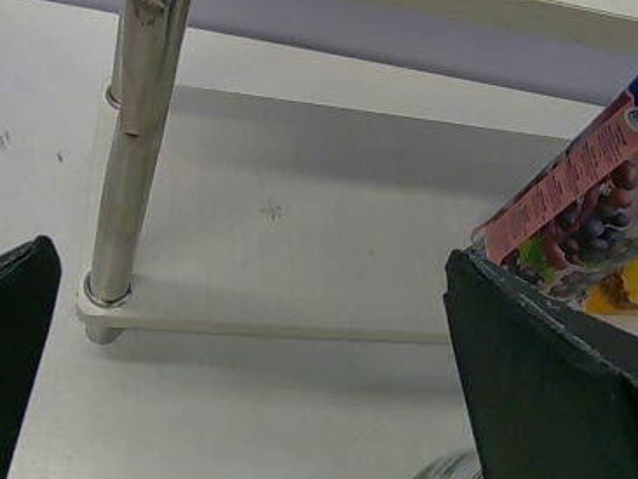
The camera sees the spot at (506, 335) at a depth of 11.4 centimeters.
Between the spot at (189, 182) and the spot at (610, 159), the nearer to the camera turns out to be the spot at (610, 159).
As the crow flies, the spot at (183, 408) to the spot at (189, 182) is 15.7 centimeters.
The distance from the camera to the spot at (142, 110) is 27.0 centimeters.
From the viewpoint of this photo, the spot at (427, 458) is 51.3 centimeters away.
The distance between the lens and the spot at (351, 229) is 51.0 centimeters.
